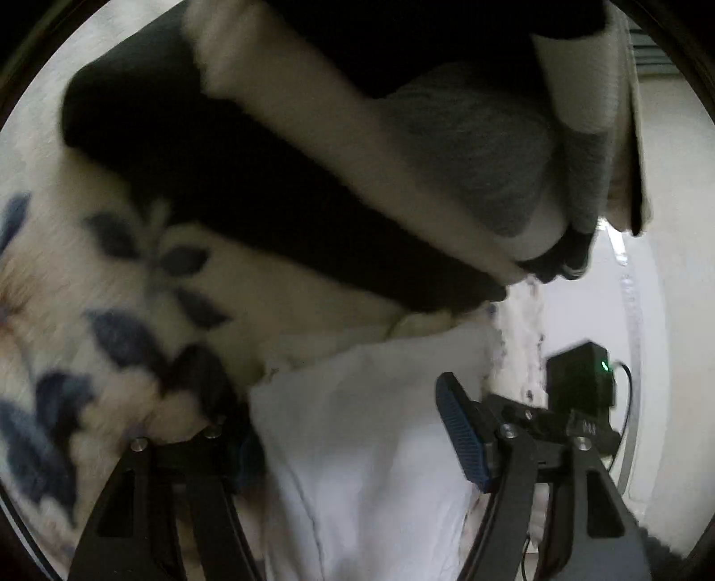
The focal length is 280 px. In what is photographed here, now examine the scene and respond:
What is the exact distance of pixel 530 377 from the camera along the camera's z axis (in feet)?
1.19

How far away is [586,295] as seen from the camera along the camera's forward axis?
1.944 ft

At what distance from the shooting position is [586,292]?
0.59m

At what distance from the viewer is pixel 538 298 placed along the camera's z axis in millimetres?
467

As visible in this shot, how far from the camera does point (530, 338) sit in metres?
0.38

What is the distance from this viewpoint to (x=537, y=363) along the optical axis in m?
0.41

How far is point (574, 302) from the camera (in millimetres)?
613

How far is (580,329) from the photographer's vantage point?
1.909 feet
